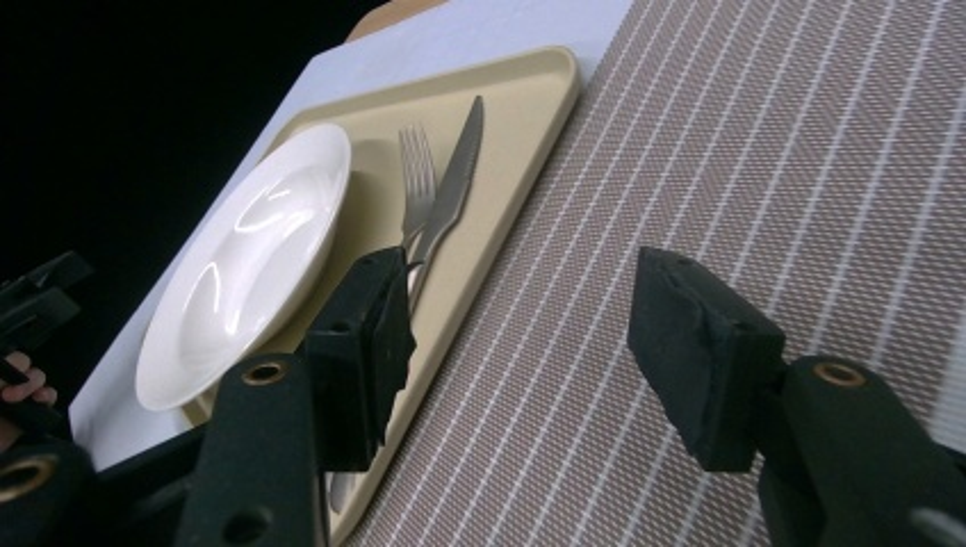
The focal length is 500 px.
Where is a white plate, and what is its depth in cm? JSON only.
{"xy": [249, 267], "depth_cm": 37.2}
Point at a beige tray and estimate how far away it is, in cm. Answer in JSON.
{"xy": [527, 85], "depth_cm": 27.1}
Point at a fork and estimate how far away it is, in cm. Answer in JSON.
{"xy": [413, 147], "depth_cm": 31.7}
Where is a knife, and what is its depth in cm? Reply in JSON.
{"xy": [456, 176], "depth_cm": 26.4}
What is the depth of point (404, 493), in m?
0.184
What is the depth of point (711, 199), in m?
0.165
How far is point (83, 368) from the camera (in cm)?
54.3
